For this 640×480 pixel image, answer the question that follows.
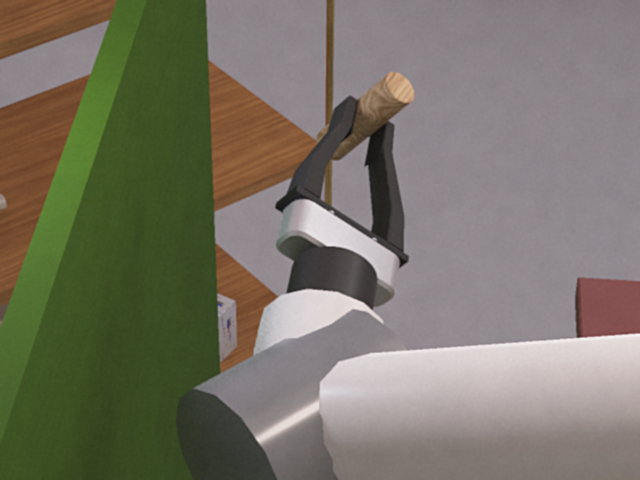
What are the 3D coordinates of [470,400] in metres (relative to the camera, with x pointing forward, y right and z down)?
(0.895, 0.077, 0.082)

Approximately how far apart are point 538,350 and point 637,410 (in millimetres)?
71

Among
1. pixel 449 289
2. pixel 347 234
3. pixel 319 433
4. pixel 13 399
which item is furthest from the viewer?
pixel 449 289

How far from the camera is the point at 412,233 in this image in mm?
2840

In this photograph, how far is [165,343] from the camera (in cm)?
135.7

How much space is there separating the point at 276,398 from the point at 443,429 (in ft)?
0.315

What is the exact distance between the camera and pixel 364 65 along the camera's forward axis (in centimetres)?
324.2

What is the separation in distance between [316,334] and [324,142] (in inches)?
6.67

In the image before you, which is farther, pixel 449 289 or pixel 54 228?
pixel 449 289

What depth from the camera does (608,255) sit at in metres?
2.797

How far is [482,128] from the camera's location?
308.0 cm

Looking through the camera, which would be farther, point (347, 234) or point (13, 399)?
point (347, 234)

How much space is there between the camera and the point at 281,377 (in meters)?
0.953

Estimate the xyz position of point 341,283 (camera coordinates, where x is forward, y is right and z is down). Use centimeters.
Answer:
(103.2, 1.3, 2.6)

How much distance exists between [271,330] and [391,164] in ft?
0.608

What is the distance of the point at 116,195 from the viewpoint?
111.3 centimetres

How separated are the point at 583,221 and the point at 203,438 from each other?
6.436ft

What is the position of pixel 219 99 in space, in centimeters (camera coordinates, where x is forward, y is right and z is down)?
(208.2, -11.9, -16.7)

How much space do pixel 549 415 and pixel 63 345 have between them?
281mm

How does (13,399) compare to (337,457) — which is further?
(337,457)

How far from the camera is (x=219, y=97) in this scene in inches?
82.11

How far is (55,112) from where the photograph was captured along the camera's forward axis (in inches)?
81.02

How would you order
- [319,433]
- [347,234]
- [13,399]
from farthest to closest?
1. [347,234]
2. [319,433]
3. [13,399]
